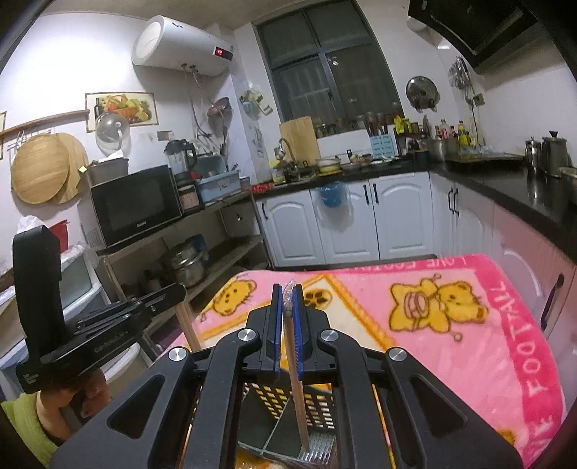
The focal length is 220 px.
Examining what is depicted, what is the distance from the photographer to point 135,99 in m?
1.04

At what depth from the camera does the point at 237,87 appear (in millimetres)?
1674

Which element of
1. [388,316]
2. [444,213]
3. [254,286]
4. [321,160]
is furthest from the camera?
[321,160]

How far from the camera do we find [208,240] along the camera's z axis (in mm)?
1679

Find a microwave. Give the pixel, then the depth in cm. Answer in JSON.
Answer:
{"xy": [137, 206], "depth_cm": 77.8}

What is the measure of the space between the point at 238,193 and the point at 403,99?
5.213ft

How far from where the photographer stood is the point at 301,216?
1.58m

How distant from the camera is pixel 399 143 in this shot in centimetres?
153.3

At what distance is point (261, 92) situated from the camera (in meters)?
1.84

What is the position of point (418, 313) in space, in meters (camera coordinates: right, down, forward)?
(0.256, 0.148, 0.355)

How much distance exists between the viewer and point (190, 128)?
1526 millimetres

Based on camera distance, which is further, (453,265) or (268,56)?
(268,56)

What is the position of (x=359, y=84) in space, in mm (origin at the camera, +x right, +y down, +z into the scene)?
(670, -1394, 1603)

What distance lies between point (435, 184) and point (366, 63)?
4.485ft

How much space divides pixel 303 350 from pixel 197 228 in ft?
5.42

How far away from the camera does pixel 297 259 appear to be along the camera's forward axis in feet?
5.74

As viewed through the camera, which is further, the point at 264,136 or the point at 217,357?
the point at 264,136

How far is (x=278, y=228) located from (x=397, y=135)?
125.8 centimetres
